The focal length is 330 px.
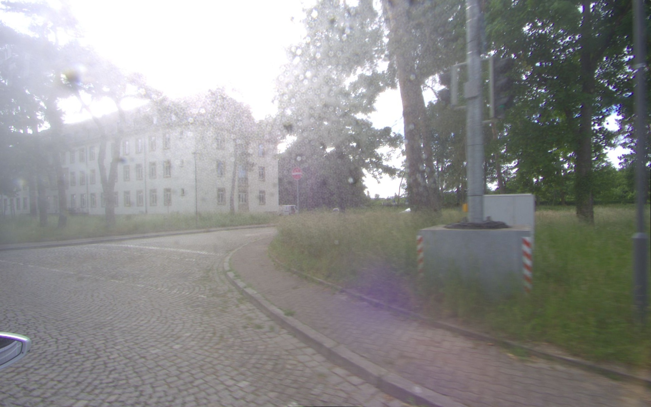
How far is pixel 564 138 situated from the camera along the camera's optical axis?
13584 millimetres

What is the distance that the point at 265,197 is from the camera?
52.3 m

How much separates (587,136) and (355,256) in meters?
12.4

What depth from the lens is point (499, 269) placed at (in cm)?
410

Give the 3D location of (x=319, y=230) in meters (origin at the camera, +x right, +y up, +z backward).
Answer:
(-0.15, -0.48, -8.17)

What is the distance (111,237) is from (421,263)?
18.6 metres

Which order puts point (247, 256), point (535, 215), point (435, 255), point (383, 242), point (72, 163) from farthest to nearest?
1. point (72, 163)
2. point (247, 256)
3. point (535, 215)
4. point (383, 242)
5. point (435, 255)

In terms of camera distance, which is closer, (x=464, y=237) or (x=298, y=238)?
(x=464, y=237)

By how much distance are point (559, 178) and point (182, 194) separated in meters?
39.3

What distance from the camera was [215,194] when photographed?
142 feet

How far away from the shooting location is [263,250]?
461 inches

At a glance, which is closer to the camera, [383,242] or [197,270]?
[383,242]

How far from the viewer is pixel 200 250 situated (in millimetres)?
12805

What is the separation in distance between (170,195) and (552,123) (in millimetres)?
41971

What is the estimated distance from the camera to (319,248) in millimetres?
7894

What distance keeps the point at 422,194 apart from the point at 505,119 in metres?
6.63

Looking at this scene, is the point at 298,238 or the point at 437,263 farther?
the point at 298,238

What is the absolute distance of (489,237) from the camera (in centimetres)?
432

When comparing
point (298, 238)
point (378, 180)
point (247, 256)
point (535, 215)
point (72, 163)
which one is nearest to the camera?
point (535, 215)

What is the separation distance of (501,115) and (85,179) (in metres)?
64.2

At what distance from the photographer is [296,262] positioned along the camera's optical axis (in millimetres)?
7817

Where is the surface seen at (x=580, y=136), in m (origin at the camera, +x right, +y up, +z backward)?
(10.84, 2.99, -14.15)

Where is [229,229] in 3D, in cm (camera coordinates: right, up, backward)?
(-727, -143, -2507)
